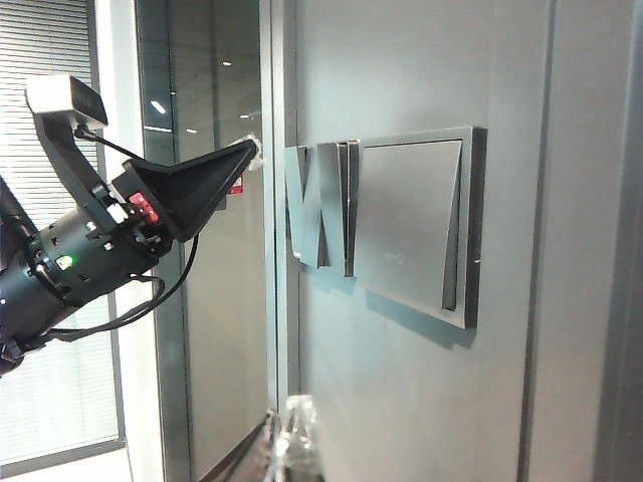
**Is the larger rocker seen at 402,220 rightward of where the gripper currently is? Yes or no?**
Yes

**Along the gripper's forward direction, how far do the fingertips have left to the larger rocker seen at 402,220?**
0.141 m

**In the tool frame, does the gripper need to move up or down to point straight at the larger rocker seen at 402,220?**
Down

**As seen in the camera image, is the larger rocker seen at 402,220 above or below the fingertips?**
Above

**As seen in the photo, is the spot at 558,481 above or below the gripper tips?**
Below

